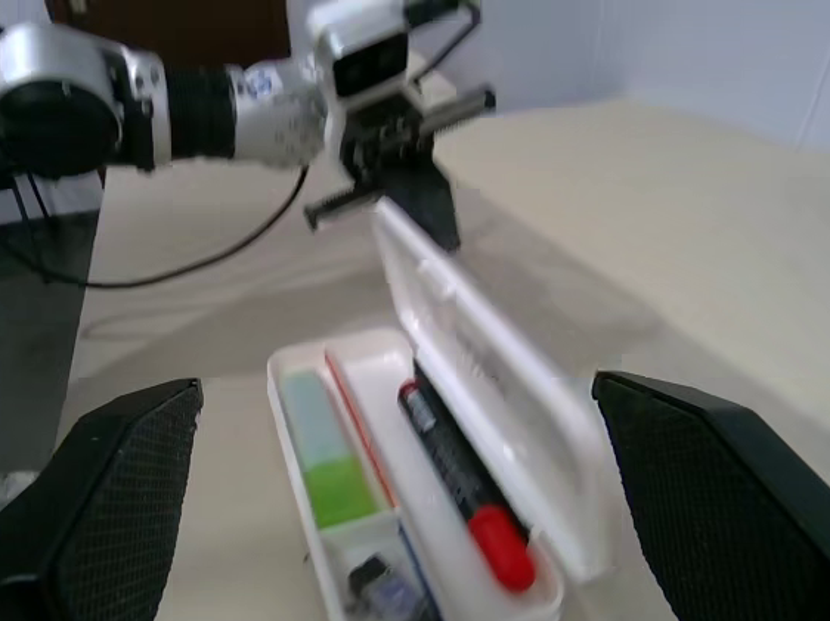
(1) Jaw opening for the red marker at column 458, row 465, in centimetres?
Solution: 2.0 centimetres
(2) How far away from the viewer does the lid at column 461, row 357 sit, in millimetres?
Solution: 292 millimetres
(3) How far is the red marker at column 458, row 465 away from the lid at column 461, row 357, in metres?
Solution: 0.053 metres
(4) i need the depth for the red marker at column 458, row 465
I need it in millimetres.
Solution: 283 millimetres
